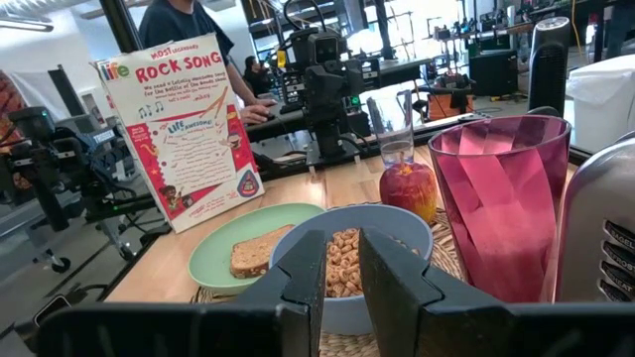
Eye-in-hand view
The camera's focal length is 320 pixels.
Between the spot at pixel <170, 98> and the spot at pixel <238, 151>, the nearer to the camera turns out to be the spot at pixel <170, 98>.
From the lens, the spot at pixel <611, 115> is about 198.0 cm away.
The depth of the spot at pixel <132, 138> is 52.6 cm.
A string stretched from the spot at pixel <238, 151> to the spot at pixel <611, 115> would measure 242.9 cm.
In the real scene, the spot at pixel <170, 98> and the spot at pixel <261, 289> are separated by 55.7 cm, point to point.
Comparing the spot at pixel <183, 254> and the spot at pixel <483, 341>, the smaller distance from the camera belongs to the spot at pixel <483, 341>.
